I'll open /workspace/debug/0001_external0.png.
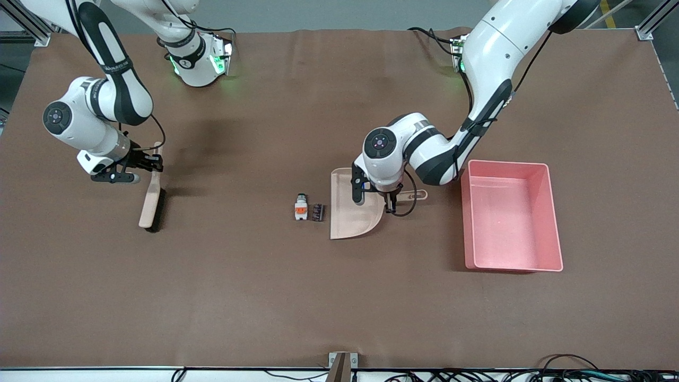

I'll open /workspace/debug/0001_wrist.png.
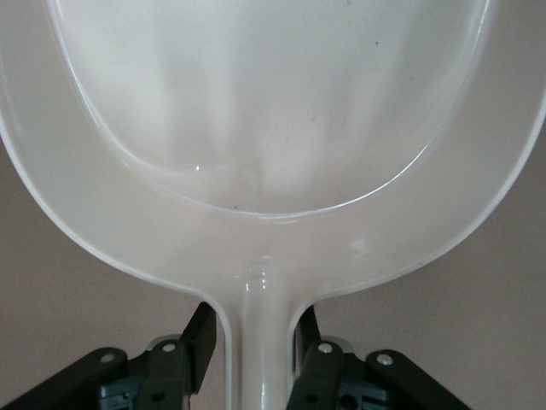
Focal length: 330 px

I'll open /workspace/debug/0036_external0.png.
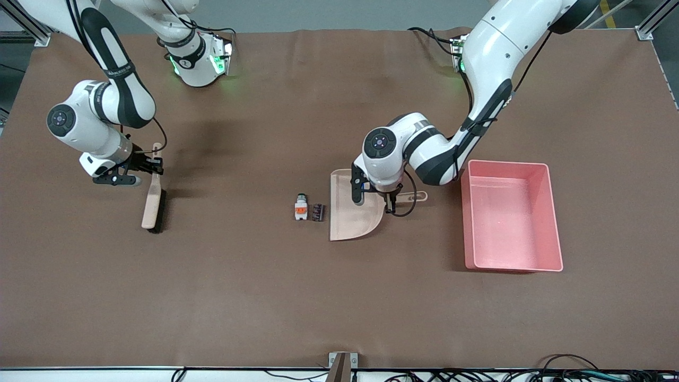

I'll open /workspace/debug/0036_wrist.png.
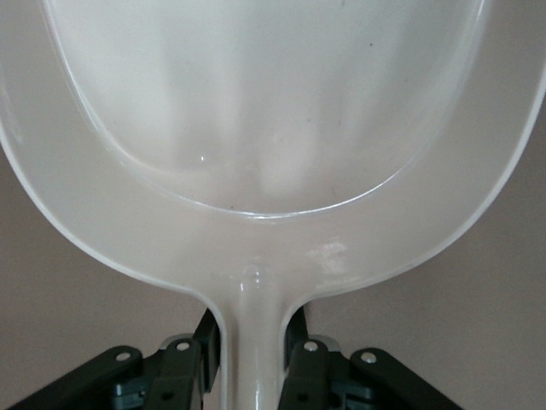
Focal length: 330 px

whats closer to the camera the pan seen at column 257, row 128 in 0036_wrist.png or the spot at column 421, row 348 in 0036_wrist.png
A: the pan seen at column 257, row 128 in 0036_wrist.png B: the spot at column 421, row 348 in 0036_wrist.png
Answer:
A
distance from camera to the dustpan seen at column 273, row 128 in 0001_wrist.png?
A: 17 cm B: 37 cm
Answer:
A
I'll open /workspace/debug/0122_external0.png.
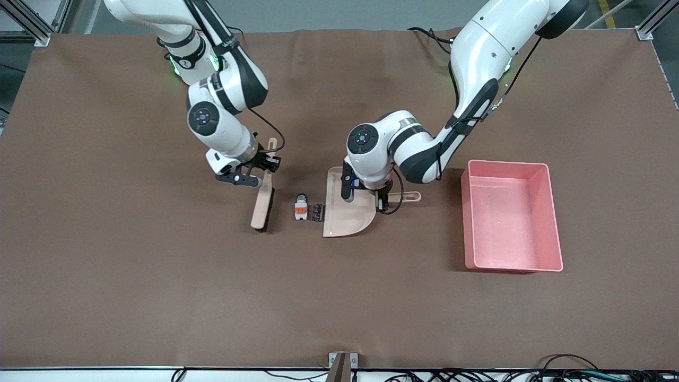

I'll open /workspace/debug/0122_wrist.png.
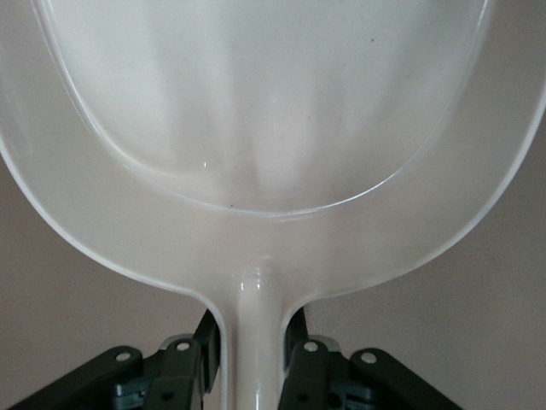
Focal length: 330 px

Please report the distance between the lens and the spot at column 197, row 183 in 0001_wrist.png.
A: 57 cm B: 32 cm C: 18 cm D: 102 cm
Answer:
C
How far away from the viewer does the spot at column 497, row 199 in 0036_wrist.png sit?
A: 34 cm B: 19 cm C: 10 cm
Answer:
B
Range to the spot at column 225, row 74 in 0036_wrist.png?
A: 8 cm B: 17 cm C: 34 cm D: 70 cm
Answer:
B
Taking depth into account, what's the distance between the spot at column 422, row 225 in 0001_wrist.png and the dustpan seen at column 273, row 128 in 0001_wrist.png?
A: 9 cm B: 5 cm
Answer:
A
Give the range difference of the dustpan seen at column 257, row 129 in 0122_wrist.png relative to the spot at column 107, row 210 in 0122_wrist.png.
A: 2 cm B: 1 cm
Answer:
A
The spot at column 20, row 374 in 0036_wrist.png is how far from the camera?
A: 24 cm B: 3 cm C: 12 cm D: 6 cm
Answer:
A
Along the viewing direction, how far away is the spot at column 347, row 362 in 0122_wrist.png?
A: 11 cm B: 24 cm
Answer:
A
